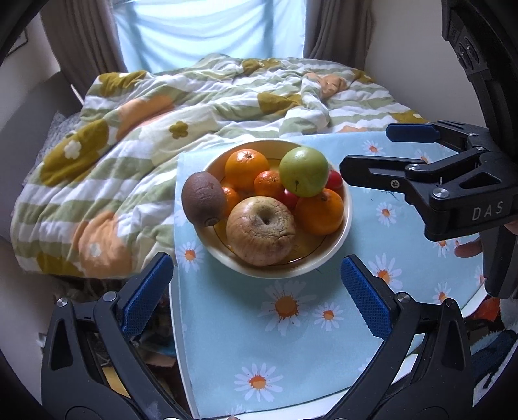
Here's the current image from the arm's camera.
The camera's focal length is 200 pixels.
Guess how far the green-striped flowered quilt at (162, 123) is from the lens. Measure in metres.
0.591
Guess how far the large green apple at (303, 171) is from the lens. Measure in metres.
0.190
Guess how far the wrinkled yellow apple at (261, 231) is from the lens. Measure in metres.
0.175
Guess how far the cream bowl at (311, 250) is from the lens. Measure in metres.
0.223
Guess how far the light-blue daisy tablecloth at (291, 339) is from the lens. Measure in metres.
0.175
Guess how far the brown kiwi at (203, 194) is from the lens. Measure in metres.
0.199
